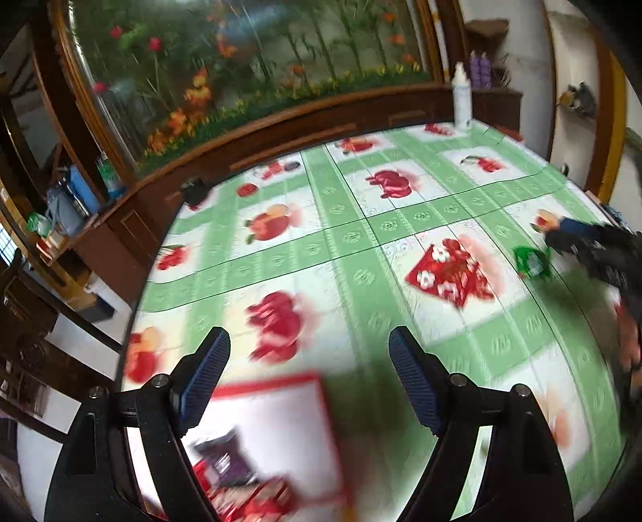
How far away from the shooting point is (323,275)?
28.2 cm

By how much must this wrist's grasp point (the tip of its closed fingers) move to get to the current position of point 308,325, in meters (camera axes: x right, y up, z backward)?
(0.000, -0.027, -0.114)

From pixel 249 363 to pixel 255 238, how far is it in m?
0.20

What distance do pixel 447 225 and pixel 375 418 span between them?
0.783 ft

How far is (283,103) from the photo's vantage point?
1.05 m

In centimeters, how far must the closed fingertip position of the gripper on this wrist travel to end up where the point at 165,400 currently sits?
8.3

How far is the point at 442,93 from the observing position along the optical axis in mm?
1017

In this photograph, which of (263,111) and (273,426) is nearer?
(273,426)

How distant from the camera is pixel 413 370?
0.09 m

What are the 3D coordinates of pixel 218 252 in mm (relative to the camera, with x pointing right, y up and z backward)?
(-142, 18, -375)

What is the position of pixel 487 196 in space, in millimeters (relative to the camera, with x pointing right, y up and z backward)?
(265, 99, -288)

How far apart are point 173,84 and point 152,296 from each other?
44.03 inches

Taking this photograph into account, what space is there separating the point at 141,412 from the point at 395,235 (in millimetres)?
296

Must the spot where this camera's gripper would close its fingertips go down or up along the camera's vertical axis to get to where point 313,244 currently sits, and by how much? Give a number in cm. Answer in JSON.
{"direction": "up", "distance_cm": 6.0}

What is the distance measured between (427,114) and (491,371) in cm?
143.2

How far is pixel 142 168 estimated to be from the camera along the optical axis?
1.09 meters

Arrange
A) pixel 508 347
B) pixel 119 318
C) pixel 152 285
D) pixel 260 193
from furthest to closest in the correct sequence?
pixel 119 318, pixel 260 193, pixel 152 285, pixel 508 347

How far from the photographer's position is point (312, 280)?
28.2cm

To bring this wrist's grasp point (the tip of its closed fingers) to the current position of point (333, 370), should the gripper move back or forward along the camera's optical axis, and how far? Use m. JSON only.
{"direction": "forward", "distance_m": 0.074}

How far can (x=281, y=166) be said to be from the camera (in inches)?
20.85

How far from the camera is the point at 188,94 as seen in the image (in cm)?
89.3

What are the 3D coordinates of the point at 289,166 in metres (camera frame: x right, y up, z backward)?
(-0.041, 0.211, -0.512)

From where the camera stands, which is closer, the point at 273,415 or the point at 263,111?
the point at 273,415

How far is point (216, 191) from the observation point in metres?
0.55

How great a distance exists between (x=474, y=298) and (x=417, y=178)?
0.23 m

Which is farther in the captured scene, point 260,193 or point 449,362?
point 260,193

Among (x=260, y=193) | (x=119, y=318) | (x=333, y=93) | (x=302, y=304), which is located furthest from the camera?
(x=119, y=318)
